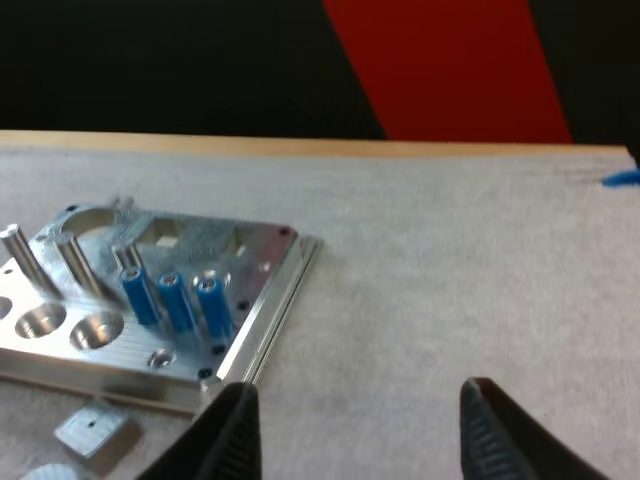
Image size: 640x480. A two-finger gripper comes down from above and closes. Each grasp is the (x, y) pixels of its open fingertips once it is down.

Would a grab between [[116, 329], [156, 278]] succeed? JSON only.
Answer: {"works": true}

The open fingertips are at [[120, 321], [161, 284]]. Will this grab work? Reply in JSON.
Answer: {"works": true}

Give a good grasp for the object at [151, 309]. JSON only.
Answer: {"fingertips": [[111, 331], [173, 277]]}

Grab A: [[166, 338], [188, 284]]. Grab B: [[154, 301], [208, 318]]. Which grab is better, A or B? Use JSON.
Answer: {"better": "A", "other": "blocked"}

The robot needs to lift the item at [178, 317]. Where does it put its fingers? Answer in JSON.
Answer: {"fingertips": [[167, 334], [193, 287]]}

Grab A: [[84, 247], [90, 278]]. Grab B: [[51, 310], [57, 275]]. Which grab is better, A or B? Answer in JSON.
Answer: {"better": "A", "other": "finger_hits_object"}

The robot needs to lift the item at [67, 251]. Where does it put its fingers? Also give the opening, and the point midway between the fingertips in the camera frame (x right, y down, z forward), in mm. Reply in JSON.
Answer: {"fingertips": [[52, 266], [102, 265]], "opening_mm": 44, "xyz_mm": [-208, 13, 510]}

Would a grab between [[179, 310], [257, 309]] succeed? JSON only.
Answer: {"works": false, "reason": "blocked"}

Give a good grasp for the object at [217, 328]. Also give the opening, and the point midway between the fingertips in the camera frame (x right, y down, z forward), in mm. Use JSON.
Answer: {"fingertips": [[194, 317], [238, 312]], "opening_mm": 32, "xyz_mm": [-81, 48, 445]}

